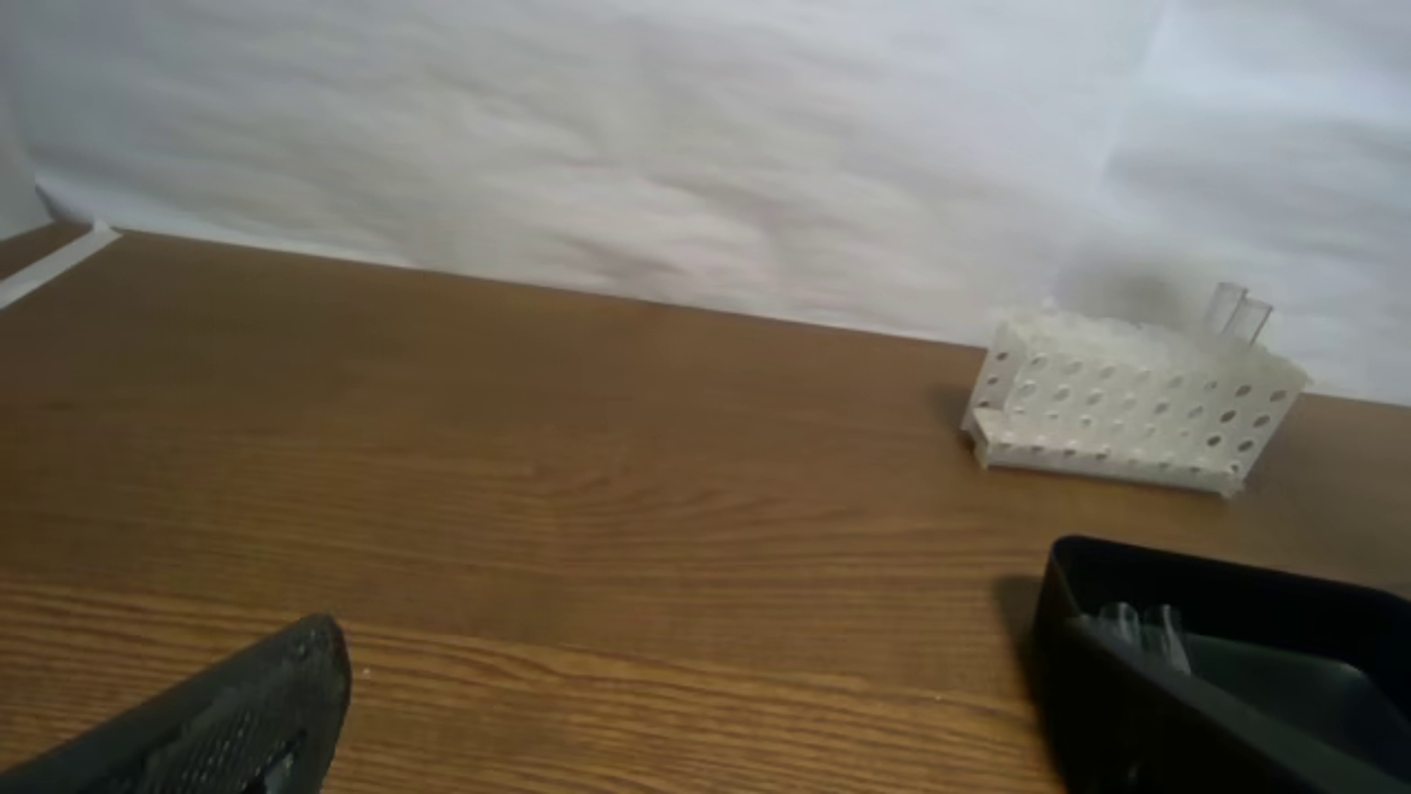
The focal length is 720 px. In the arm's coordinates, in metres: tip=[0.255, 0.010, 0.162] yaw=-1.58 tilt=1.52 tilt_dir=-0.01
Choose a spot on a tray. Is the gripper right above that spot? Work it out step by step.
Tray: pixel (1103, 706)
Where the gripper would land: below the image
Error right in the image ≈ 0.046 m
Error up in the image ≈ -0.011 m (as if seen from straight overhead; perspective puts the point's pixel above the landing spot)
Image right, in the arm's axes = (cos(yaw), sin(yaw)) = (cos(-1.58), sin(-1.58)) = (-0.009, -1.000)
Image up, in the arm's axes = (-sin(yaw), cos(yaw)) = (1.000, -0.009)
Move = error right × image right + error up × image up = 0.046 × (-0.009, -1.000) + (-0.011) × (1.000, -0.009) = (-0.011, -0.046) m
Target = tip + move = (0.255, 0.010) + (-0.011, -0.046) = (0.244, -0.036) m
Distance to move = √((-0.011)² + (-0.046)²) = 0.047 m
Lined up (within 0.02 m)? 0.047 ≥ 0.02, so no
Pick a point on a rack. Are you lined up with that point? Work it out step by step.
Rack: pixel (1125, 402)
Where the gripper would land: below the image
Error right in the image ≈ 0.280 m
Error up in the image ≈ 0.334 m
Image right, in the arm's axes = (cos(yaw), sin(yaw)) = (cos(-1.58), sin(-1.58)) = (-0.009, -1.000)
Image up, in the arm's axes = (-sin(yaw), cos(yaw)) = (1.000, -0.009)
Move = error right × image right + error up × image up = 0.280 × (-0.009, -1.000) + 0.334 × (1.000, -0.009) = (0.331, -0.283) m
Target = tip + move = (0.255, 0.010) + (0.331, -0.283) = (0.586, -0.273) m
Distance to move = √(0.331² + (-0.283)²) = 0.435 m
Lined up (within 0.02 m)? 0.435 ≥ 0.02, so no
